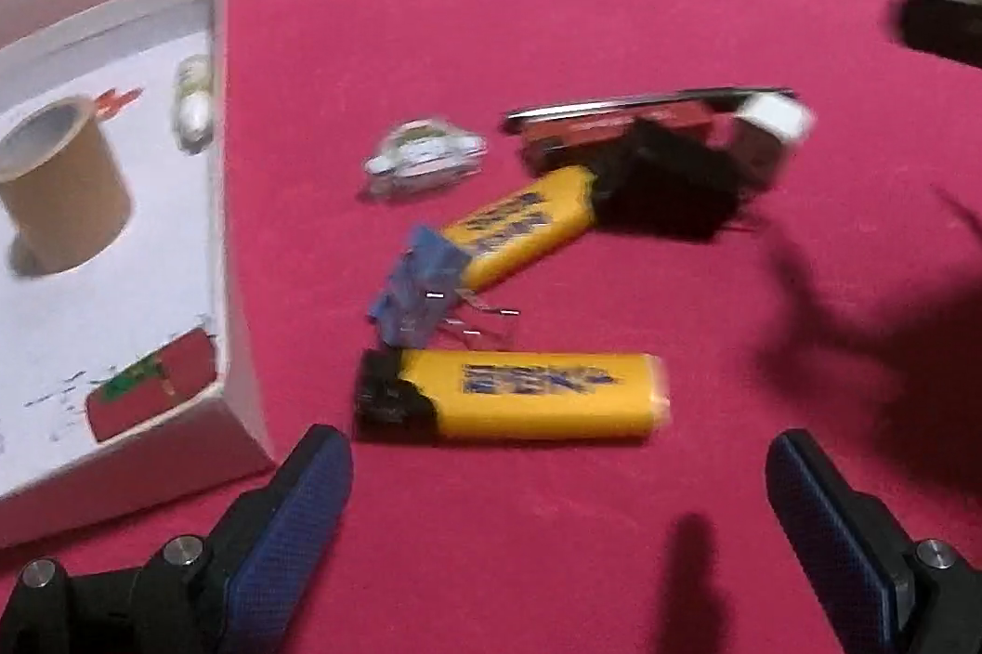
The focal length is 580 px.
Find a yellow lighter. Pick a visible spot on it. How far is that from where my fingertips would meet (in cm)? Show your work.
Where the fingertips would meet: at (557, 438), depth ≈ 13.1 cm
Yellow lighter: at (408, 395), depth ≈ 13.8 cm
Forward = object depth - fingertip depth = 13.8 - 13.1 = 0.7 cm
Right of the fingertips ≈ -3.7 cm
Down from the fingertips ≈ -0.8 cm
Distance = √(forward² + right² + down²) = √(0.7² + (-3.7)² + (-0.8)²) = 3.8 cm
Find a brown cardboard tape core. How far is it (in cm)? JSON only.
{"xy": [93, 206], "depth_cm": 15.1}
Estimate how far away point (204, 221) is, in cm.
18.2
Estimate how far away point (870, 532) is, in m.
0.073
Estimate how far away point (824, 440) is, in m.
0.151
